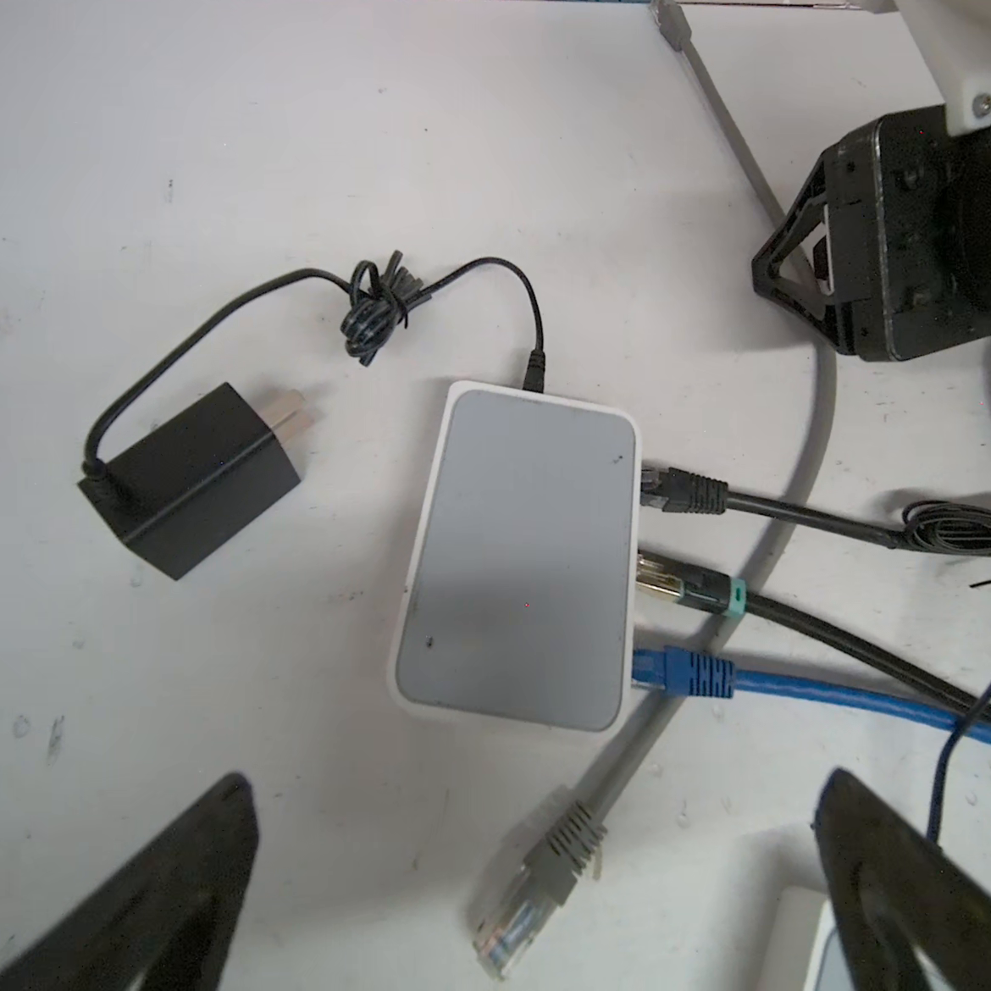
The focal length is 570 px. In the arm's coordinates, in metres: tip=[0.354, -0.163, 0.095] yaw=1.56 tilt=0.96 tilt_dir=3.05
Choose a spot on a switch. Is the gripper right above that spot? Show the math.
Switch: pixel (516, 556)
Where the gripper would land: (494, 800)
Gap right in the picture ~ 0.003 m
Gap up in the picture ~ 0.062 m
Picture right, in the arm's axes = (cos(yaw), sin(yaw)) = (cos(1.56), sin(1.56)) = (0.011, 1.000)
Picture up, in the arm's axes = (-sin(yaw), cos(yaw)) = (-1.000, 0.011)
Move = gap right * picture right + gap up * picture up = 0.003 * (0.011, 1.000) + 0.062 * (-1.000, 0.011) = (-0.062, 0.004) m
New position = tip + move = (0.354, -0.163) + (-0.062, 0.004) = (0.292, -0.159) m
Distance to move = sqrt((-0.062)**2 + 0.004**2) = 0.062 m
Lined up (within 0.02 m)? 0.062 >= 0.02, so no
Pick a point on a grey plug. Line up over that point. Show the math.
Grey plug: pixel (537, 882)
Where the gripper would land: (494, 800)
Gap right in the picture ~ 0.011 m
Gap up in the picture ~ -0.019 m
Picture right, in the arm's axes = (cos(yaw), sin(yaw)) = (cos(1.56), sin(1.56)) = (0.011, 1.000)
Picture up, in the arm's axes = (-sin(yaw), cos(yaw)) = (-1.000, 0.011)
Move = gap right * picture right + gap up * picture up = 0.011 * (0.011, 1.000) + (-0.019) * (-1.000, 0.011) = (0.019, 0.011) m
New position = tip + move = (0.354, -0.163) + (0.019, 0.011) = (0.373, -0.152) m
Distance to move = sqrt(0.019**2 + 0.011**2) = 0.022 m
Lined up before the move (within 0.02 m)? 0.022 >= 0.02, so no
